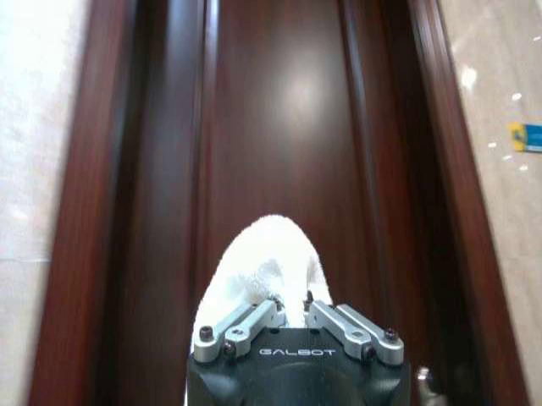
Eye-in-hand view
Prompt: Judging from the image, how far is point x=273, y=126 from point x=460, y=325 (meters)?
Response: 0.542 m

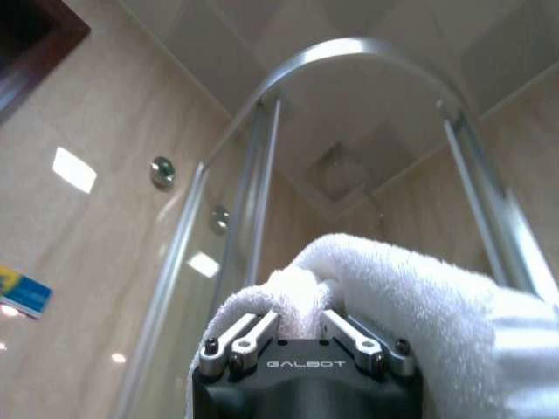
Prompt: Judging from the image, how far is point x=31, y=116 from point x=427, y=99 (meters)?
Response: 1.469 m

